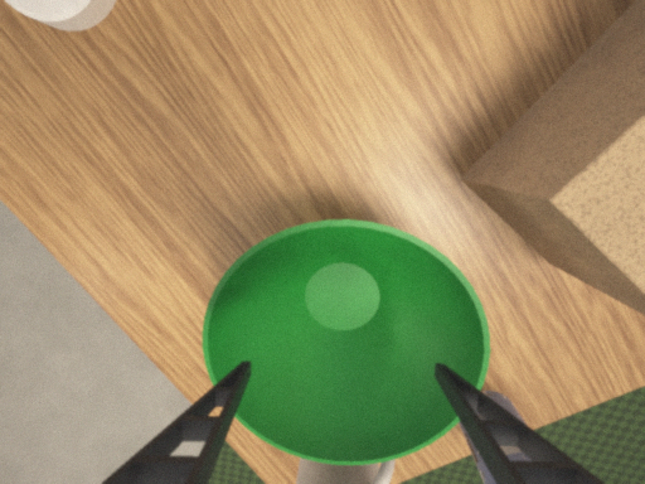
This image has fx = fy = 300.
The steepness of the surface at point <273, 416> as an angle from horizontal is 68°.
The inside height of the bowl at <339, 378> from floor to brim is 3.2in.
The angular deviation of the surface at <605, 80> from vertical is 0°.
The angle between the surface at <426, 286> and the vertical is 34°.
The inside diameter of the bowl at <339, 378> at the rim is 6.7in.
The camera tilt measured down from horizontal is 73°.
